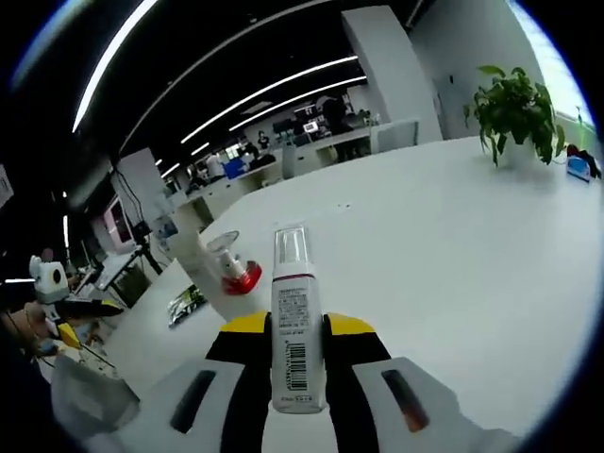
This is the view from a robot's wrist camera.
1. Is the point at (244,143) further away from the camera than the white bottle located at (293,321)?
Yep.
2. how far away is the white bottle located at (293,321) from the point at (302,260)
Taking depth into account, the point at (302,260) and the white bottle located at (293,321) are 3.9 centimeters apart.
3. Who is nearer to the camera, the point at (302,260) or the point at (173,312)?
The point at (302,260) and the point at (173,312) differ in depth, and the closer of them is the point at (302,260).
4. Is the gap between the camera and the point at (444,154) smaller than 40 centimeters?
Nope.
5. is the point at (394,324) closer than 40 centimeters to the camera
Yep.
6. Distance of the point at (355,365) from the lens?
Relative to the camera, the point at (355,365) sits at a depth of 6.0 centimeters.
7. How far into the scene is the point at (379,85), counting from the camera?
Looking through the camera, the point at (379,85) is about 194.8 centimeters away.
